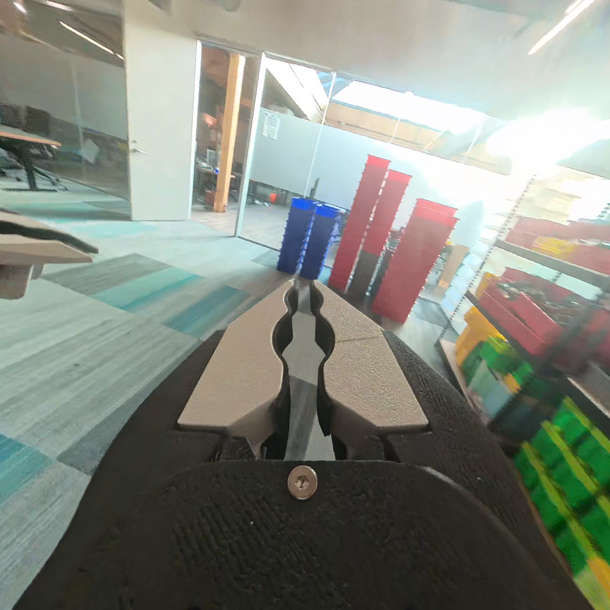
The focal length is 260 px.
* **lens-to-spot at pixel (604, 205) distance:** 2.0 m
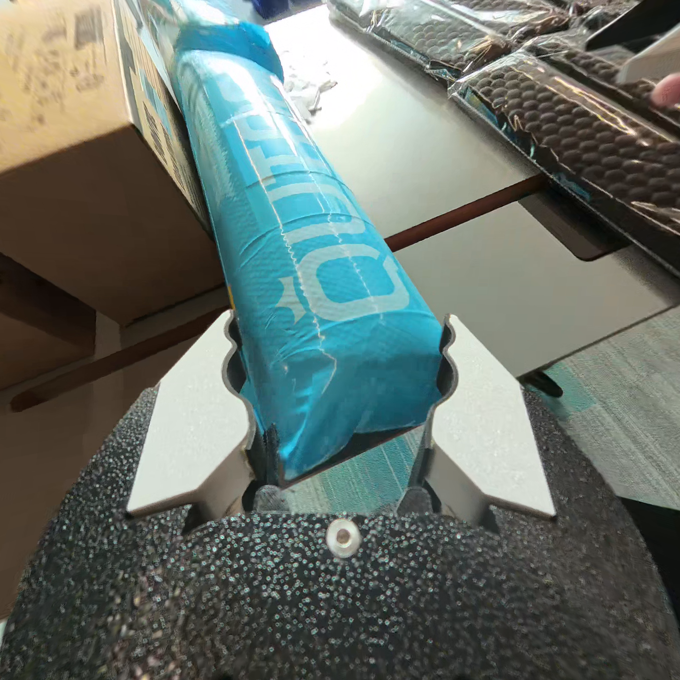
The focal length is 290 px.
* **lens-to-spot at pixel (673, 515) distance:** 0.4 m
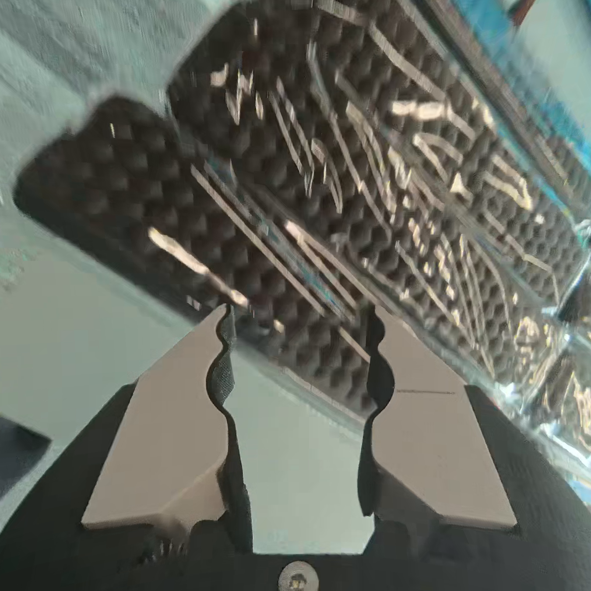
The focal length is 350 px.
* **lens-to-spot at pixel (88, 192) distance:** 0.2 m
